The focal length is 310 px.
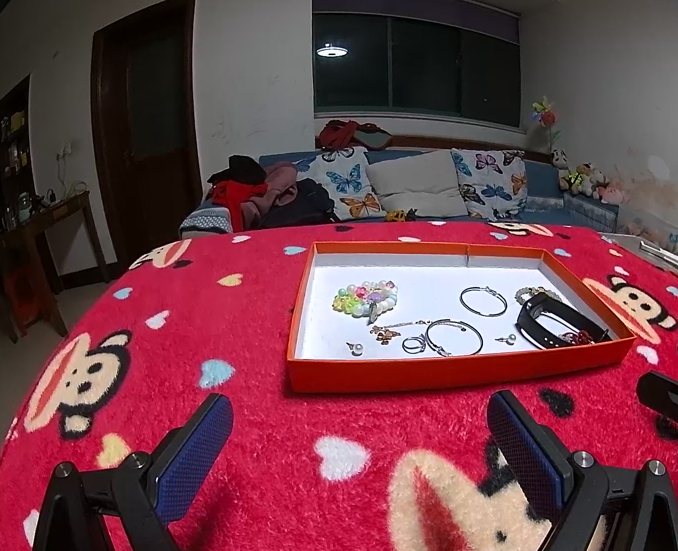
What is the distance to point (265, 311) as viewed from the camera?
0.288 meters

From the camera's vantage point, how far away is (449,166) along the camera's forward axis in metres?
1.752

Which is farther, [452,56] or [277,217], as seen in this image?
[452,56]

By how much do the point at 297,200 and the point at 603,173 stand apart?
2.200 meters

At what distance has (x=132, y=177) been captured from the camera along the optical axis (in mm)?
1892

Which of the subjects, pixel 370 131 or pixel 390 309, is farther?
pixel 370 131

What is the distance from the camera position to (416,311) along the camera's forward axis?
0.890ft

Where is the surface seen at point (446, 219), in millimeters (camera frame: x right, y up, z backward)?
(624, 338, -1705)

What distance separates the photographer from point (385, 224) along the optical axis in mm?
504

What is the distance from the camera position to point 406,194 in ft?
5.790

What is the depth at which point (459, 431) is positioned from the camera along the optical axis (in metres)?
0.157

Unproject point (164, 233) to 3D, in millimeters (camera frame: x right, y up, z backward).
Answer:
(-1350, 348, -2098)

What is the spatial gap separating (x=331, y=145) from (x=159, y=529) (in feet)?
6.509

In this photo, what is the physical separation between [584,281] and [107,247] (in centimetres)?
273.0

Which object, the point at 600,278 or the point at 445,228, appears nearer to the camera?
the point at 600,278

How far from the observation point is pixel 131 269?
410 millimetres

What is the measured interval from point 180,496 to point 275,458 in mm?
97

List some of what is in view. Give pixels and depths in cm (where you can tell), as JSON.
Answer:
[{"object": "red cartoon-monkey blanket", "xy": [268, 456], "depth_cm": 15.0}, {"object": "pastel bead bracelet", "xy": [366, 299]}, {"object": "silver bangle", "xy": [452, 337]}, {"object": "orange tray", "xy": [408, 373], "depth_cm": 17.9}, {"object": "black smart band", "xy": [556, 323]}, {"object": "ring", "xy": [413, 343]}]
